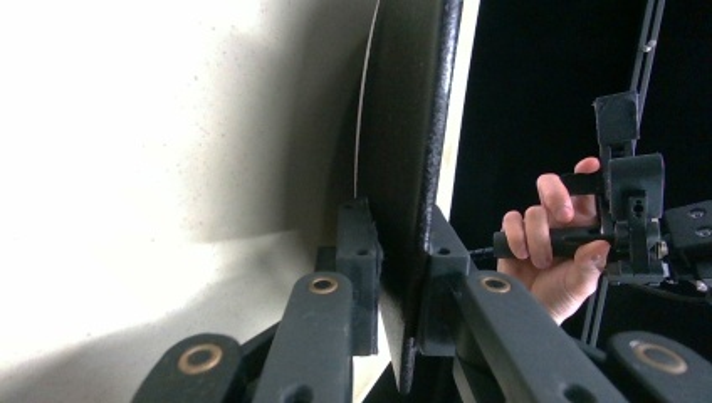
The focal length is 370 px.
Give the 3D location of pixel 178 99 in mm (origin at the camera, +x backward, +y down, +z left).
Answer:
(-74, -21, 36)

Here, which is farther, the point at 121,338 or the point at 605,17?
the point at 605,17

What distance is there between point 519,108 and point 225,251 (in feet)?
3.188

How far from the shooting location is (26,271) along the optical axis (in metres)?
0.054

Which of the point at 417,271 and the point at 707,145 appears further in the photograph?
the point at 707,145

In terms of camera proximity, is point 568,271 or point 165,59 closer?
point 165,59

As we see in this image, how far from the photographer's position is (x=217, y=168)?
0.288 ft

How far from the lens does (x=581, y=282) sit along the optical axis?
0.266 metres

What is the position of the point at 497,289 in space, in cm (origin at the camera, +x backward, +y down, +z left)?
(-7.2, 1.7, -2.8)

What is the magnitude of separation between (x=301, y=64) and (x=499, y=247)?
258 mm

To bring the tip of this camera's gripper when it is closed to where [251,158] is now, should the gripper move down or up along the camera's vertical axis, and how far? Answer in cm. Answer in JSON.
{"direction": "up", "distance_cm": 1.9}

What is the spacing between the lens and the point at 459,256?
0.079m

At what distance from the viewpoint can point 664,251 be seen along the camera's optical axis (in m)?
0.213

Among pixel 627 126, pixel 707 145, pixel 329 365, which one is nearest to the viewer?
pixel 329 365

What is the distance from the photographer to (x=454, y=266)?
80mm

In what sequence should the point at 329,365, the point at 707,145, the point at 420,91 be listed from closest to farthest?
the point at 329,365, the point at 420,91, the point at 707,145

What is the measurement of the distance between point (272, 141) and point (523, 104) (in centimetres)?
95.4

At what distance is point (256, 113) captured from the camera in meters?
0.097

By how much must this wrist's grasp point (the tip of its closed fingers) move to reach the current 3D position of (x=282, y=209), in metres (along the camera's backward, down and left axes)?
(-0.004, -0.005, 0.033)

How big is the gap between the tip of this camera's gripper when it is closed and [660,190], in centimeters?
17.6

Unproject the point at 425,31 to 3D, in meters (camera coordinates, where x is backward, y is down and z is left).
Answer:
(-0.073, -0.035, -0.014)

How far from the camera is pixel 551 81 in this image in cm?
90.3

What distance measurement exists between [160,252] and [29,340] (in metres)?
0.025

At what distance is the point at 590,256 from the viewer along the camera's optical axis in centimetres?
25.4

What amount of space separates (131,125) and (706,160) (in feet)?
3.770

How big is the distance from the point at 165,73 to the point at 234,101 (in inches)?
0.80

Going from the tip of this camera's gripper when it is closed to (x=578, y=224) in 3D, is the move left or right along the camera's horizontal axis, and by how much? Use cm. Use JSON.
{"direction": "right", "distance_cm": 16.5}
